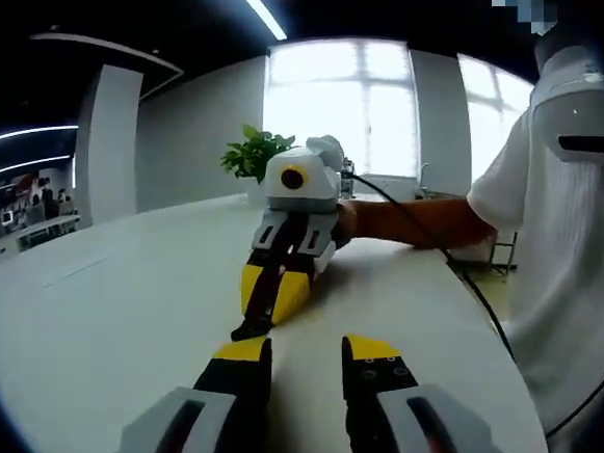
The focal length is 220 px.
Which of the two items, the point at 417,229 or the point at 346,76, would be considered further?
the point at 346,76

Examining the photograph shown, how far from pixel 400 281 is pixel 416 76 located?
8.035 feet

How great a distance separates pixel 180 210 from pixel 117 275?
683mm

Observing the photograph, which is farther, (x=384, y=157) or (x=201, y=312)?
(x=384, y=157)

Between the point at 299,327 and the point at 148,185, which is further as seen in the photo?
the point at 148,185

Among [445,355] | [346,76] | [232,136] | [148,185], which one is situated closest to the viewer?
[445,355]

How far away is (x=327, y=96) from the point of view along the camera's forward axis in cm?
210.4

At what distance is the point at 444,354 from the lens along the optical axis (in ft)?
0.38

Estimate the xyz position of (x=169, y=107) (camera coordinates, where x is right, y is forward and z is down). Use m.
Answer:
(-1.834, 2.349, -1.694)

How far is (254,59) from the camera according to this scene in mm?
2062

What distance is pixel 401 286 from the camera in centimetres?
22.6

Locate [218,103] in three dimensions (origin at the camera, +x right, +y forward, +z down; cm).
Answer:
(-100.2, 224.6, -151.1)

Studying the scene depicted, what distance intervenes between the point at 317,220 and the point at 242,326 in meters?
0.13

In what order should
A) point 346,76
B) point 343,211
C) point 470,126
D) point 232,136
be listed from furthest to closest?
1. point 232,136
2. point 346,76
3. point 470,126
4. point 343,211

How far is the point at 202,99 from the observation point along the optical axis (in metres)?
2.26

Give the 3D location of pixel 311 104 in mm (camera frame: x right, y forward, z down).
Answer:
(106, 2177, -1356)

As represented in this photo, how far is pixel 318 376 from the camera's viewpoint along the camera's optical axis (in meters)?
0.11

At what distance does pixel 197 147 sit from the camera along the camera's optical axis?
2.40 m

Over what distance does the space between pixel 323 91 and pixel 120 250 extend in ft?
7.96

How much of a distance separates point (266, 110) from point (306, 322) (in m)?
2.55

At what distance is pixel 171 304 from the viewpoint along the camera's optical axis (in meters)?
0.18

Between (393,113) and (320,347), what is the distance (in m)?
2.41

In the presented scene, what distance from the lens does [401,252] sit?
0.34 metres
